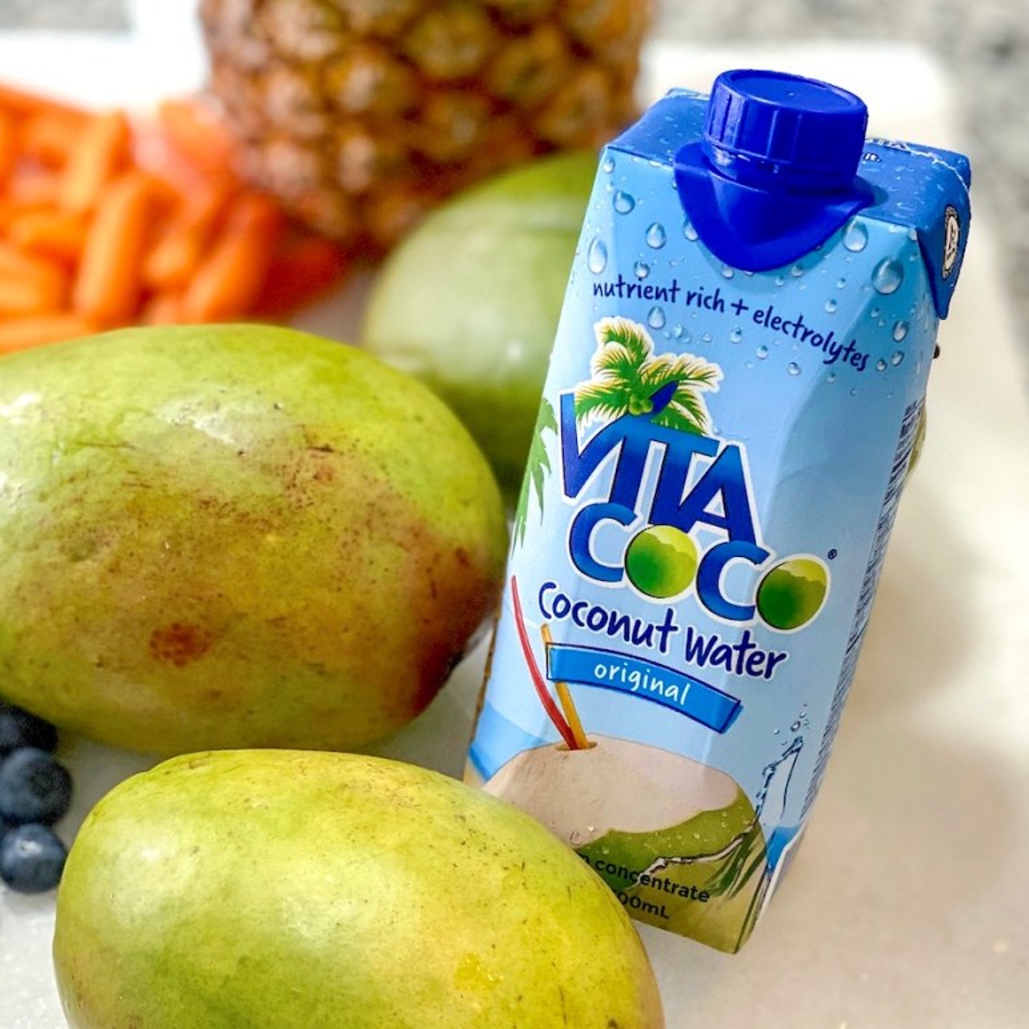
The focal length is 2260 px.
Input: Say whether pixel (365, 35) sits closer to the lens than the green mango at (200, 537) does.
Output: no
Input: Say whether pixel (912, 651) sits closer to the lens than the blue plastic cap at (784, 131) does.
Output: no
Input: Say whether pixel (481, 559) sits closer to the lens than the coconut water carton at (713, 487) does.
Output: no
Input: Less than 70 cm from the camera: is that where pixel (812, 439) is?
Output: yes
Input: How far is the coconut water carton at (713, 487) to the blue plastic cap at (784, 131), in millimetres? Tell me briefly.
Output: The coconut water carton at (713, 487) and the blue plastic cap at (784, 131) are 67 mm apart.
